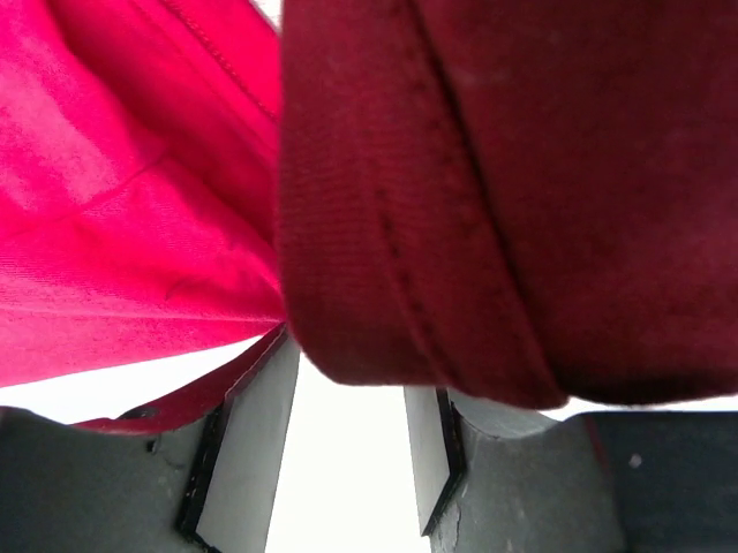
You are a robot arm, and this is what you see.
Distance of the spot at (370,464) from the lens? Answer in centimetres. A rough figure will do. 21 centimetres
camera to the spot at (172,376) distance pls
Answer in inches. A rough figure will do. 7 inches
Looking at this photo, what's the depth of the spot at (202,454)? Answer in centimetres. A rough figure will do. 6 centimetres
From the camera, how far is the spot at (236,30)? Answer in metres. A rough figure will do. 0.12 metres
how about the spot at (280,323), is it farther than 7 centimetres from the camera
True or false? true
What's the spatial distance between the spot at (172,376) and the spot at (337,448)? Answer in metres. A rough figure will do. 0.08 metres
